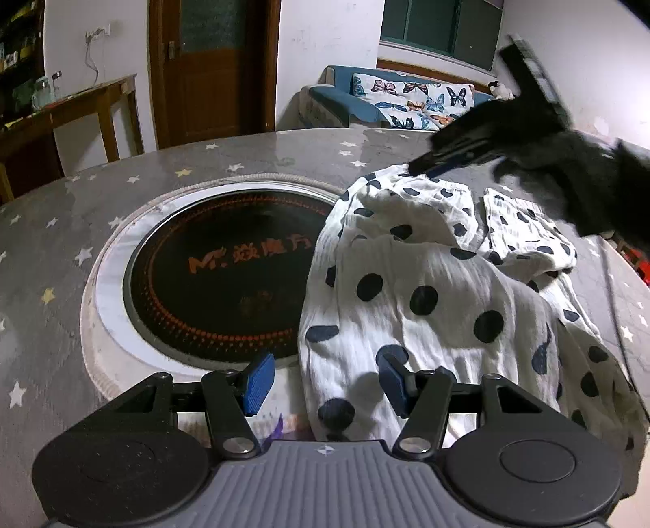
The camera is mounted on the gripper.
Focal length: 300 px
The segment joining the round cooktop inset at (x=211, y=280) and the desk at (x=252, y=158) has a length of 25.3 cm.
Looking through the camera, the desk at (x=252, y=158) is about 41.1 cm away.
The round cooktop inset at (x=211, y=280) sits 23.7 cm from the camera.
In the real scene, point (x=125, y=425) and point (x=140, y=401) are separated by 1.8 cm, point to point.
